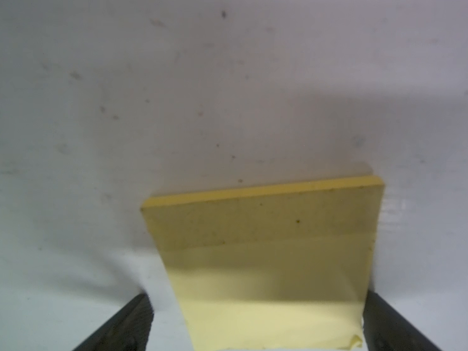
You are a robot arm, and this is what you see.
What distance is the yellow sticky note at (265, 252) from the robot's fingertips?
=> About 3.9 centimeters from the yellow sticky note at (265, 252).
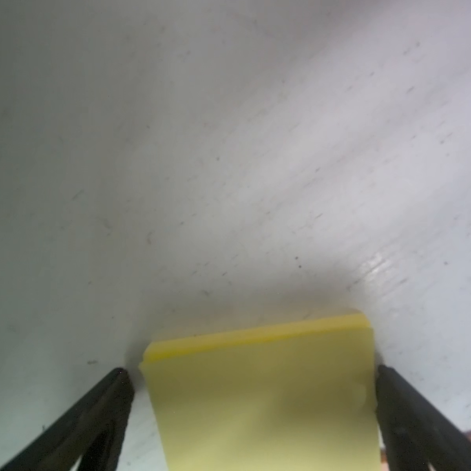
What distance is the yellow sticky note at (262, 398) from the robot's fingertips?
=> About 1.2 centimeters from the yellow sticky note at (262, 398).
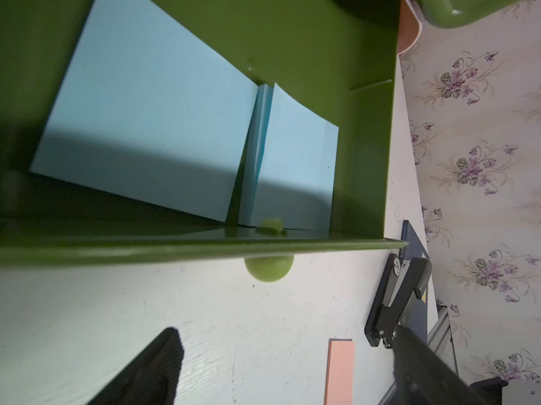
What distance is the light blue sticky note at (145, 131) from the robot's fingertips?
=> About 10.2 centimeters from the light blue sticky note at (145, 131).
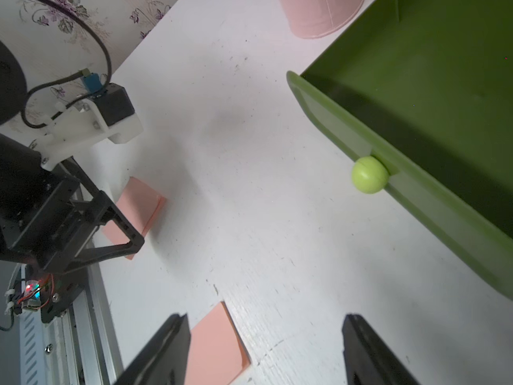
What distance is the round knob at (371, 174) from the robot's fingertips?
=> About 11.6 centimeters from the round knob at (371, 174).
